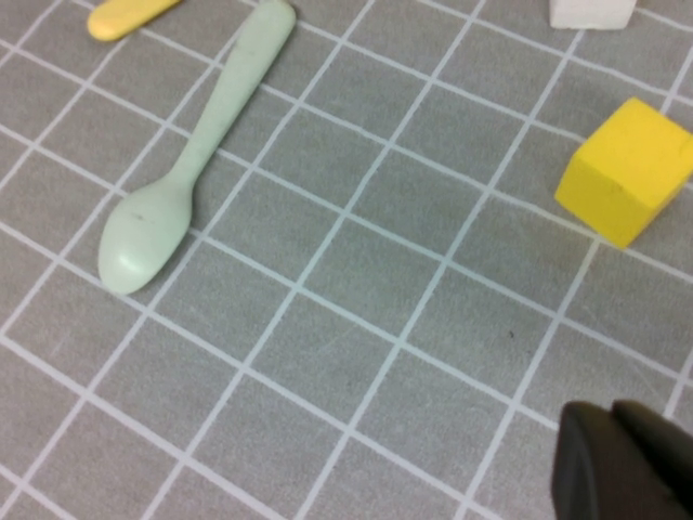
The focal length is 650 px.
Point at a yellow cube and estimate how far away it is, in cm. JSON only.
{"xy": [633, 165], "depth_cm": 24.1}
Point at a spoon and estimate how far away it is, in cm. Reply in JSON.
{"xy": [145, 228], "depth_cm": 27.0}
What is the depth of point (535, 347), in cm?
25.4
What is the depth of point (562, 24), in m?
0.31
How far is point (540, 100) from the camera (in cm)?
29.7
